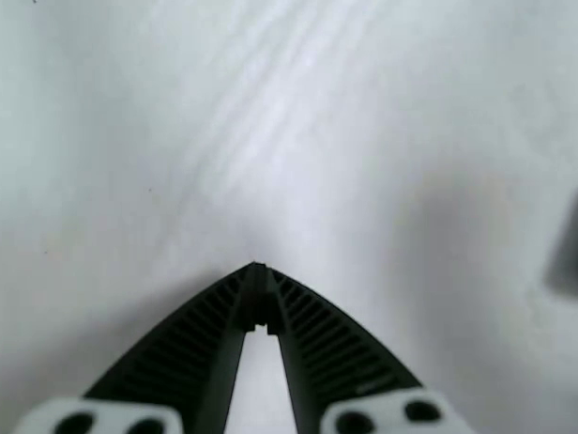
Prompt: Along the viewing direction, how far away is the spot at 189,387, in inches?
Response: 3.3

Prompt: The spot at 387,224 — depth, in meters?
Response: 0.145

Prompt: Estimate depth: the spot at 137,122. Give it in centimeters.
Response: 14.8

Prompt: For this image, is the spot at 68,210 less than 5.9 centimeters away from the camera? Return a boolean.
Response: False

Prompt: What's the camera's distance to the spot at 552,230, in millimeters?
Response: 146

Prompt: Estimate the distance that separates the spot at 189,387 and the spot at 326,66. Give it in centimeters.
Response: 11.7

